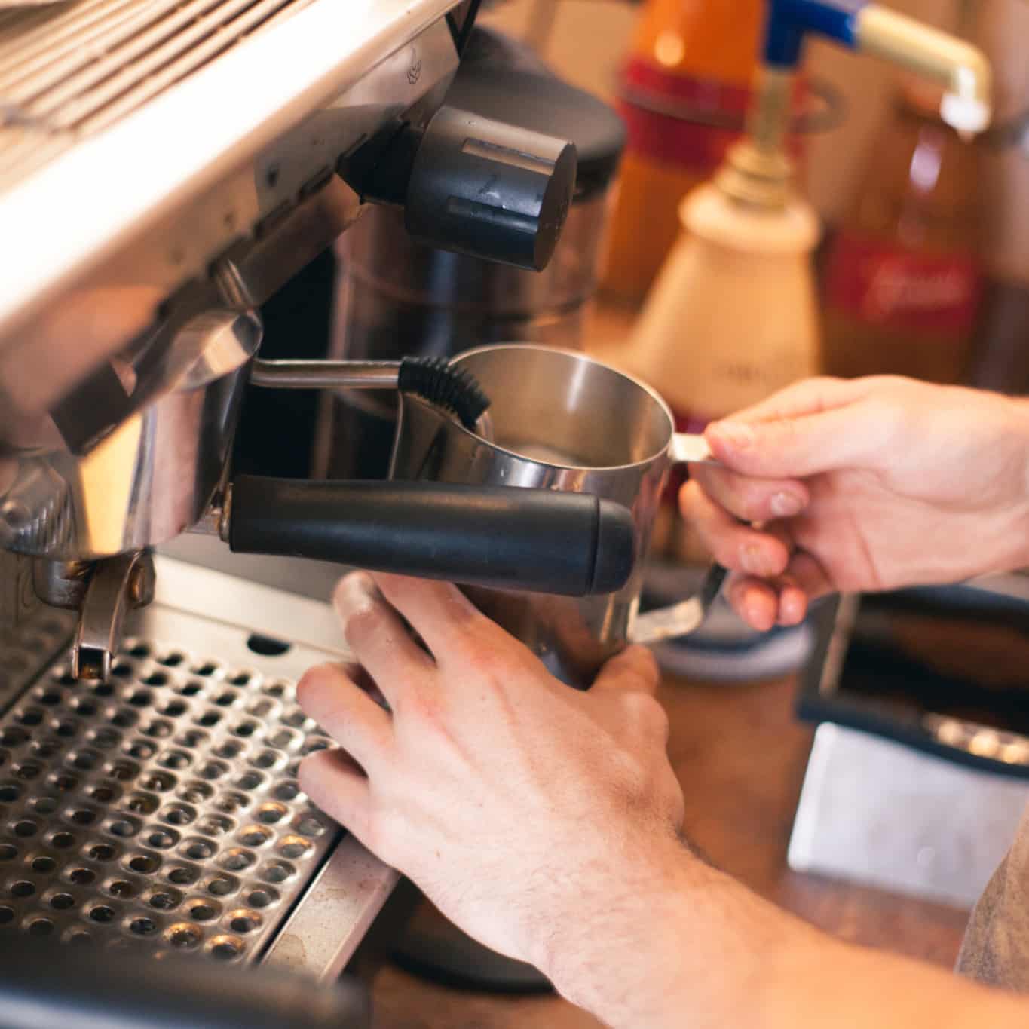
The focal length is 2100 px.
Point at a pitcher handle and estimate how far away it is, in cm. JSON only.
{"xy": [713, 577], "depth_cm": 77.5}
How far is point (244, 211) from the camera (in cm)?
55.6
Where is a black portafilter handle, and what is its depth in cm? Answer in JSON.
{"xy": [440, 531], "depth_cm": 60.1}
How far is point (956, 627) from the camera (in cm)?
96.9
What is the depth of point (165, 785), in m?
0.68
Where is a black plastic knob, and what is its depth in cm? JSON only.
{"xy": [489, 189], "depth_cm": 64.1}
